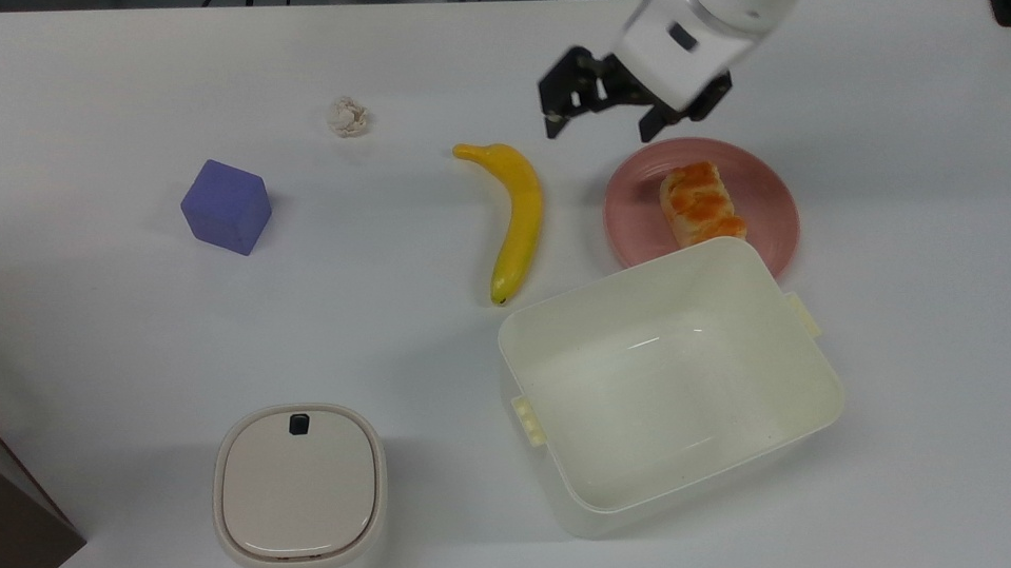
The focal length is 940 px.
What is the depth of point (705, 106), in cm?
78.6
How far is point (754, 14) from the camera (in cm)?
60.8
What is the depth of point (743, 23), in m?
0.61
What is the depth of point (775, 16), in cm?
61.5
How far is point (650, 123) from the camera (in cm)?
82.6
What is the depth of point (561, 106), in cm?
77.0
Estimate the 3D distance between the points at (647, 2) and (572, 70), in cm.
10.5
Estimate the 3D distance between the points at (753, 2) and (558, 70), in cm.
17.8
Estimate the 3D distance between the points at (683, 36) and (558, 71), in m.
0.14
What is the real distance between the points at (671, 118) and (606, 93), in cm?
7.9
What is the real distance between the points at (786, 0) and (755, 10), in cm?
2.0
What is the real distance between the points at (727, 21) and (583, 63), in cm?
12.9
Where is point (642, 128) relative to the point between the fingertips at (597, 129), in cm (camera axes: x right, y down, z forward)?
4.2, -0.4, 1.1
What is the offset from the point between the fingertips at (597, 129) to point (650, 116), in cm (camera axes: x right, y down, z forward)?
4.7, -1.0, -0.5
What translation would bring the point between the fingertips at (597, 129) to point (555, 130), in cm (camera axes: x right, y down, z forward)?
-4.0, 0.8, -3.0
